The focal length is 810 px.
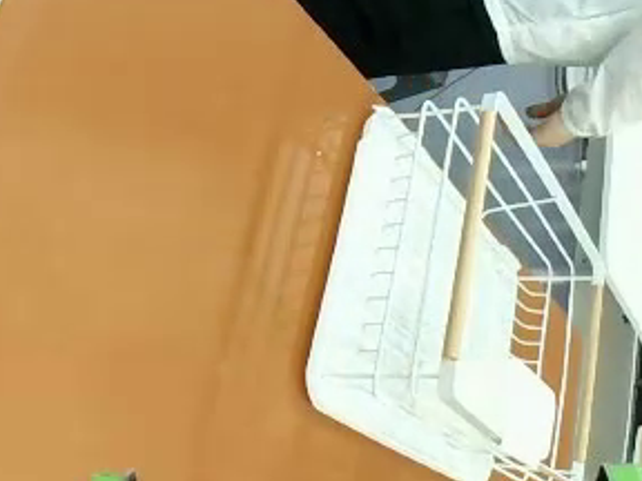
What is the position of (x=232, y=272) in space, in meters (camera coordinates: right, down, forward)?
(-0.069, 0.025, 0.627)

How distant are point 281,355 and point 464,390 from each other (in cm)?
15.4

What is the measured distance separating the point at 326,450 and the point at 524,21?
622 mm

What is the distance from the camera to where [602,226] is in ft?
4.85

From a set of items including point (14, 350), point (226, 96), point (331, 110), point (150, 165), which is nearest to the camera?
point (14, 350)

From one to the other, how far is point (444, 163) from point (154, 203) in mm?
409

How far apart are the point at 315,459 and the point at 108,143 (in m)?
0.34

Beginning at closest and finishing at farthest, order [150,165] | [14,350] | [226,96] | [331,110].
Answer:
[14,350] < [150,165] < [226,96] < [331,110]

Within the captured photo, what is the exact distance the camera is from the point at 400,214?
0.84 m

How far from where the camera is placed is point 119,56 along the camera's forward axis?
537mm

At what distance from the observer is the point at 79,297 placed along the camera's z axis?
498mm

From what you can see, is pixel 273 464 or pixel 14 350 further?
pixel 273 464

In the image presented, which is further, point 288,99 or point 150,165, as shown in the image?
point 288,99

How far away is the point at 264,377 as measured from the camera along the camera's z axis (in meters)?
0.65

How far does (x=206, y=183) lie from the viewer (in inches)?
23.92

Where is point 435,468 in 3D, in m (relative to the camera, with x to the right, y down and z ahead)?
(0.127, 0.255, 0.874)

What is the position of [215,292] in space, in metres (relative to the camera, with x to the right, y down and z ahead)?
(-0.080, 0.039, 0.606)

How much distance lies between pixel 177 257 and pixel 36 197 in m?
0.13

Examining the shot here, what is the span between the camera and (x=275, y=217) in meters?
0.67

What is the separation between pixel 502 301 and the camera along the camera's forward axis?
1.04 metres

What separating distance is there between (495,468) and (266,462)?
47.8cm

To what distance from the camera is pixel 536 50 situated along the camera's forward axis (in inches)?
40.91

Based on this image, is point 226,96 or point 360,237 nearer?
point 226,96
